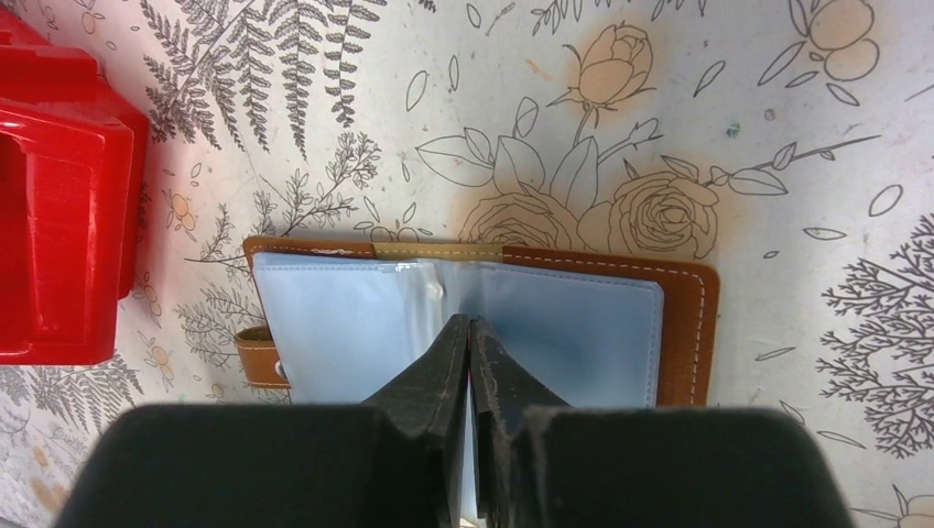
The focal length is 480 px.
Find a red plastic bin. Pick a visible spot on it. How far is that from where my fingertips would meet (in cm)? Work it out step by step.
Where the fingertips would meet: pixel (468, 328), depth ≈ 14.9 cm
Red plastic bin: pixel (73, 131), depth ≈ 15.3 cm
Forward = object depth - fingertip depth = 15.3 - 14.9 = 0.4 cm
Right of the fingertips ≈ -12.9 cm
Down from the fingertips ≈ -6.3 cm
Total distance = sqrt(forward^2 + right^2 + down^2) = sqrt(0.4^2 + (-12.9)^2 + (-6.3)^2) = 14.4 cm
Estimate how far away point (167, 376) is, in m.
0.251
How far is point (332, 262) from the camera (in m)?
0.162
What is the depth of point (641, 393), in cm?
13.6
